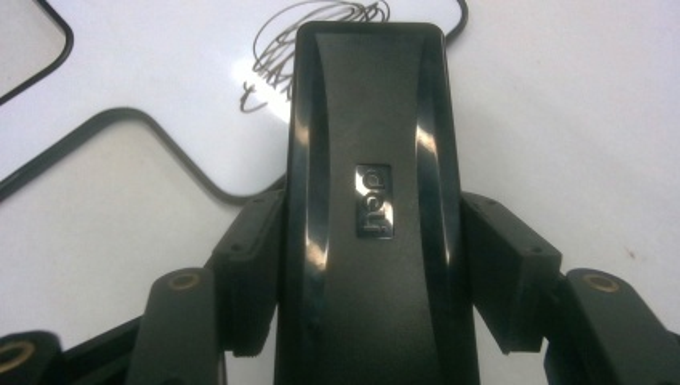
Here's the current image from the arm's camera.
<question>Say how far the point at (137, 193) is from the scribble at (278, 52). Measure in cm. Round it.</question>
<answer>9 centimetres</answer>
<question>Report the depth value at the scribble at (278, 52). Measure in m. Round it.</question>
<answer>0.17 metres</answer>
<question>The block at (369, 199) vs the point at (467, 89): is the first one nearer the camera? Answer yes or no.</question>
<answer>yes</answer>
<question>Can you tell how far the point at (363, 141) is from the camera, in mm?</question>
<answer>89 millimetres</answer>
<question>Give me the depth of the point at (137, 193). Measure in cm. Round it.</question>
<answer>15 centimetres</answer>
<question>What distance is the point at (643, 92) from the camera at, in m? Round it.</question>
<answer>0.18 metres</answer>
